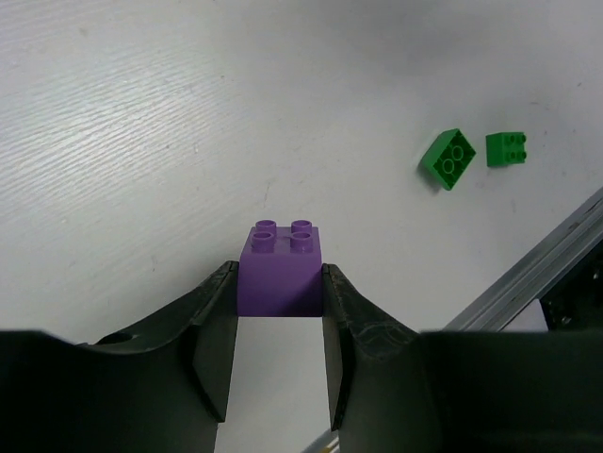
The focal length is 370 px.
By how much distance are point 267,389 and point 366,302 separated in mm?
224

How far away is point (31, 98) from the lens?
222 millimetres

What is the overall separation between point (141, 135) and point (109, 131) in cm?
2.0

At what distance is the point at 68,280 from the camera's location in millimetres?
235

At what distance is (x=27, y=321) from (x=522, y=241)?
45.6cm

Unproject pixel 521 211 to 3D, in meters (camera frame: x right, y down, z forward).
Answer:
(0.249, -0.020, 0.402)

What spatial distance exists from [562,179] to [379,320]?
45.5cm

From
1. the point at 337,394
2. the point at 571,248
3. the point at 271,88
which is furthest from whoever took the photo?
the point at 571,248

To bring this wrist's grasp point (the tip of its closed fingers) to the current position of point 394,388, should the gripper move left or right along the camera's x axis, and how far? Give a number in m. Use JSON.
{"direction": "right", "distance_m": 0.019}

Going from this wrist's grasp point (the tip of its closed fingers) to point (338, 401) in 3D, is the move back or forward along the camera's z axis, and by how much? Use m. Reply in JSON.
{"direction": "back", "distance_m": 0.061}

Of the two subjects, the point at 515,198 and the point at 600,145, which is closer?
the point at 515,198

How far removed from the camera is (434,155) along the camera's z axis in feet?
1.077

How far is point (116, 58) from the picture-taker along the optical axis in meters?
0.239

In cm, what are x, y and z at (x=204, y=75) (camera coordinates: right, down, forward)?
(-6.4, -11.0, 26.2)

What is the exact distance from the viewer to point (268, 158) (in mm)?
284

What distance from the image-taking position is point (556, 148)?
420 mm

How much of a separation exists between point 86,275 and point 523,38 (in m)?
0.470

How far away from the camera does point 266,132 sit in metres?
0.282

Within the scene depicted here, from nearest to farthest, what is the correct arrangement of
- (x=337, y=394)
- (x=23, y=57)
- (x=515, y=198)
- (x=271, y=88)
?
1. (x=337, y=394)
2. (x=23, y=57)
3. (x=271, y=88)
4. (x=515, y=198)

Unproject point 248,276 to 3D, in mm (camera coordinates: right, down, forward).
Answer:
(-17, 17, 136)

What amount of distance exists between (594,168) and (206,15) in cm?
47.9

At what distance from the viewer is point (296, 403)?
30.4 centimetres

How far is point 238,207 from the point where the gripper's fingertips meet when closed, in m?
0.137

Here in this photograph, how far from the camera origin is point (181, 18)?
0.254 meters

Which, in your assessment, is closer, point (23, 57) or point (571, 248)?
point (23, 57)

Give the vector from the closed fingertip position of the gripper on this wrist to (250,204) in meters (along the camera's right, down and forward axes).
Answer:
(-0.028, -0.036, 0.131)

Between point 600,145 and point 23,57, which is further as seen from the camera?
point 600,145
